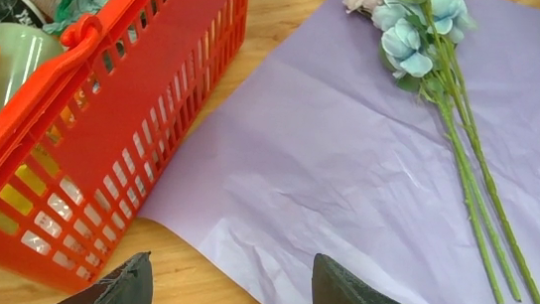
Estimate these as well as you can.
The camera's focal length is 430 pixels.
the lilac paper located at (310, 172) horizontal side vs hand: right
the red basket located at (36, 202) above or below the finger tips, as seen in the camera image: above
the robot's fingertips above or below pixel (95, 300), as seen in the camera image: above
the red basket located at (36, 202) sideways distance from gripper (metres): left: 0.13
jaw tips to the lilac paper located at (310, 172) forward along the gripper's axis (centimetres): 24
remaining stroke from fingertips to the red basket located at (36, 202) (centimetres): 10
